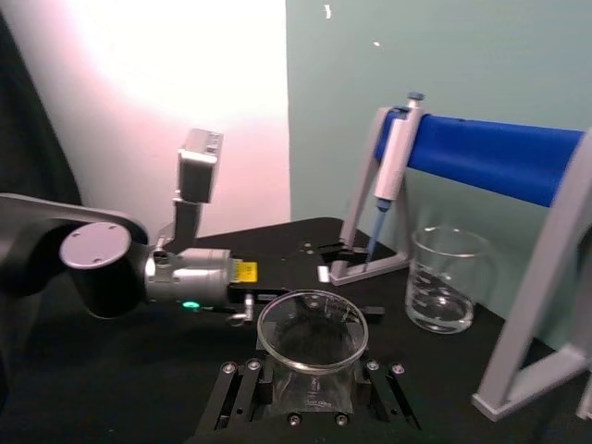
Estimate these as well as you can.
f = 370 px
(1) How far away from the viewer does the pipette seen at [388, 175] sit, in m?
Solution: Maybe 0.463 m.
(2) What distance separates the surface at [58, 331] from the camera, in m?
Solution: The depth is 0.477 m.
(3) Need the closer of the surface at [415, 210] and the surface at [561, 384] to the camera.
Solution: The closer one is the surface at [561, 384].
(4) Tell me how far into the scene the surface at [192, 421] sits, measured from the camera. Report lengths in m.
Solution: Depth: 0.348 m.
(5) Quick one: depth of the surface at [400, 238], in m?
Solution: Roughly 0.630 m from the viewpoint.
